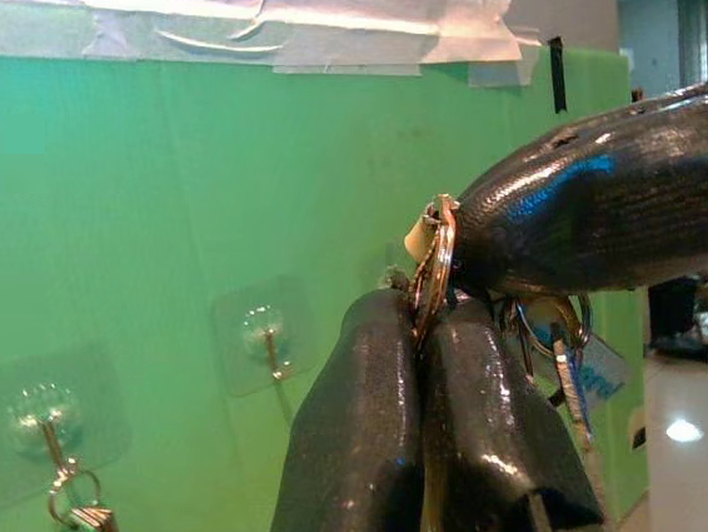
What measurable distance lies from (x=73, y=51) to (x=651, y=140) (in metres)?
0.22

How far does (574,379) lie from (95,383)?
20.3 centimetres

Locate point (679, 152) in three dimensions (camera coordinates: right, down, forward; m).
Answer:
(0.058, -0.020, 0.088)

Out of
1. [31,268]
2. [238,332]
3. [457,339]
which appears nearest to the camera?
[457,339]

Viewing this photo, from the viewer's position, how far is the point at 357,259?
0.30 m

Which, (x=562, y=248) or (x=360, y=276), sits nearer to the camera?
(x=562, y=248)

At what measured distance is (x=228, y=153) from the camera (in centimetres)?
25.4

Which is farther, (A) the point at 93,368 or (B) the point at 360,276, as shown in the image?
(B) the point at 360,276

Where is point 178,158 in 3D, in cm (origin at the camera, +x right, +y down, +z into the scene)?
(-8.2, -5.1, 24.0)

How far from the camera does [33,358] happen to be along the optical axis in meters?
0.21

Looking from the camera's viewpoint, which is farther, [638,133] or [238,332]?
[238,332]

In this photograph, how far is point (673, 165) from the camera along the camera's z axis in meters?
0.09

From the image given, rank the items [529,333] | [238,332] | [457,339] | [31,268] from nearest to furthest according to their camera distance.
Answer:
[457,339] < [529,333] < [31,268] < [238,332]

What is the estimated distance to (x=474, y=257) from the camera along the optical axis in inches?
3.68

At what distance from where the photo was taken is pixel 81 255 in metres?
0.22

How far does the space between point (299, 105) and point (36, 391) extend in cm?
18.2

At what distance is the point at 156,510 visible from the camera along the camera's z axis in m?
0.24

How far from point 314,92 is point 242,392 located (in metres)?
0.17

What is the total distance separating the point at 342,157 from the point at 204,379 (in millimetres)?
142

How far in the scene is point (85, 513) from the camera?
22.5 cm

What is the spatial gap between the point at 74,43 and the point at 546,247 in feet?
0.70

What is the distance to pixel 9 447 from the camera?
0.688 ft

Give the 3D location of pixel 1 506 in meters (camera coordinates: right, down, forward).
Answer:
(-0.140, 0.095, 0.209)
